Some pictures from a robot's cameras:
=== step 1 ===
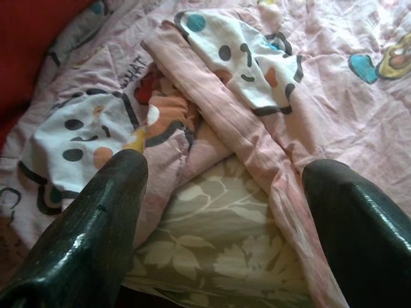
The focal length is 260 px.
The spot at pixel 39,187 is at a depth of 32.5 centimeters.
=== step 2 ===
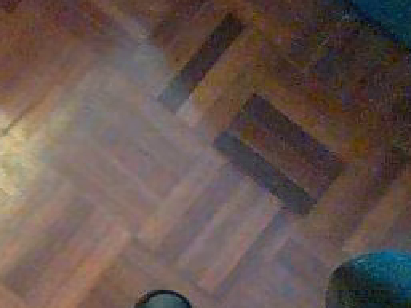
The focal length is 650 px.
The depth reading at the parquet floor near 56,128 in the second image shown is 66.9 centimeters.
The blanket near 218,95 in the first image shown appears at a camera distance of 31.2 centimeters.
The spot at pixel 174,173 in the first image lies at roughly 28.4 centimeters from the camera.
